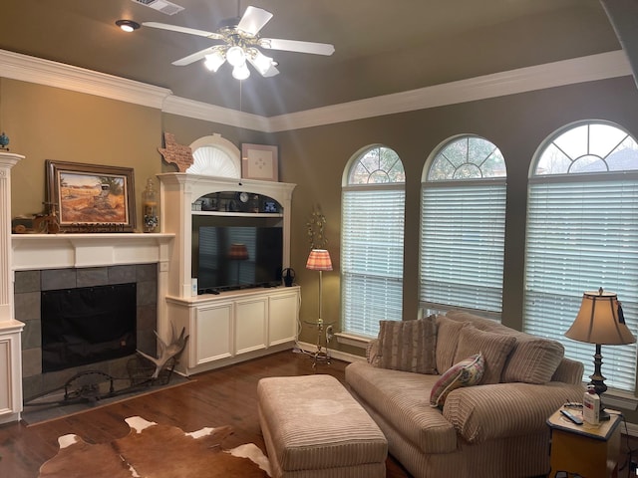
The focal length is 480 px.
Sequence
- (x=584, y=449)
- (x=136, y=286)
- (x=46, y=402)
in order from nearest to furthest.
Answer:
1. (x=584, y=449)
2. (x=46, y=402)
3. (x=136, y=286)

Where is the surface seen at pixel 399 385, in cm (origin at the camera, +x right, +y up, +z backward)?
(59, -108, -350)

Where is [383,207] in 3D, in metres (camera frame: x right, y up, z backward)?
(0.73, 0.35, -5.39)

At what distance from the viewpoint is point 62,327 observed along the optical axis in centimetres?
444

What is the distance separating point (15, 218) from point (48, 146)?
708mm

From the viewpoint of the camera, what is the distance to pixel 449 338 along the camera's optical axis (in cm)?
383

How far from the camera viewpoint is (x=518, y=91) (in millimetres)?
4320

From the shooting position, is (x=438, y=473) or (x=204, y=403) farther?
(x=204, y=403)

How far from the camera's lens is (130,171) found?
16.0 ft

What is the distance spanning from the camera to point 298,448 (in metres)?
2.71

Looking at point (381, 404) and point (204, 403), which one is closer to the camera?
point (381, 404)

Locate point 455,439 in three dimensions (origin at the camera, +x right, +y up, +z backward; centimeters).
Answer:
(83, -122, -290)

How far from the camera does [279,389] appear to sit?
3.47 meters

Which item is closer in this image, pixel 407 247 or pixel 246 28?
pixel 246 28

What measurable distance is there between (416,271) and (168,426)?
2.79 m

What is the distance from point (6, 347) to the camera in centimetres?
378

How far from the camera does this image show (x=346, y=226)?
226 inches

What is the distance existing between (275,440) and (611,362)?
285 cm

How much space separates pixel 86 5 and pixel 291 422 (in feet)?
11.2

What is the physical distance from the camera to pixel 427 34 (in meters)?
4.05

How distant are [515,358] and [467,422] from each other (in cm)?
73

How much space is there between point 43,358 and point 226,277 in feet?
6.52

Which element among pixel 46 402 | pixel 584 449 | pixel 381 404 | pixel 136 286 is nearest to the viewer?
pixel 584 449
